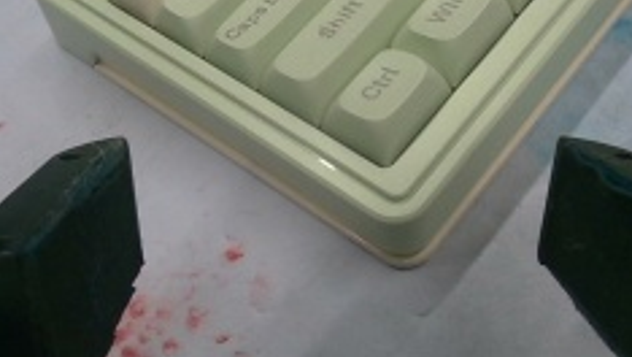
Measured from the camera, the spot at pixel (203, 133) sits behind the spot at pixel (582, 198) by 65 millimetres.
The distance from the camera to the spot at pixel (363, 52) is 128 millimetres.
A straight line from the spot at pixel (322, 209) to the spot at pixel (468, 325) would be 41 millimetres long.
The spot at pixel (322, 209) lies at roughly 135 millimetres from the camera.
